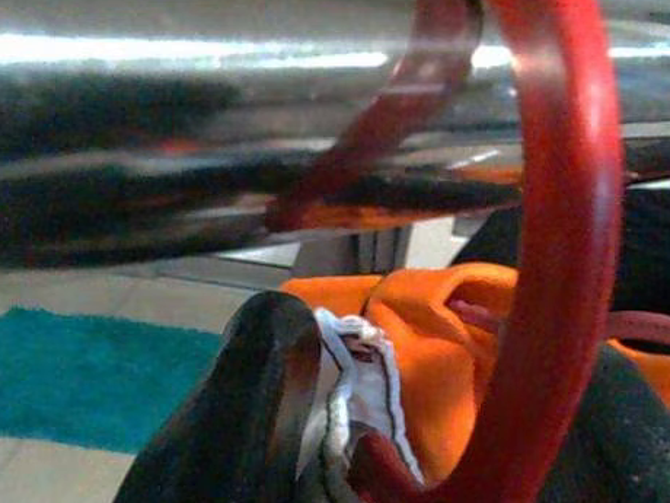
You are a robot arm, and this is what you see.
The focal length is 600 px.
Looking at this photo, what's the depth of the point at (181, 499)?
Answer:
Approx. 0.06 metres.
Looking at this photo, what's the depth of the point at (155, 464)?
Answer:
Approx. 0.06 metres.
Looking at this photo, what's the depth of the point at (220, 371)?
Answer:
Approx. 0.08 metres.
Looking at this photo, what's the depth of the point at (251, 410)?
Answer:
Approx. 0.07 metres.
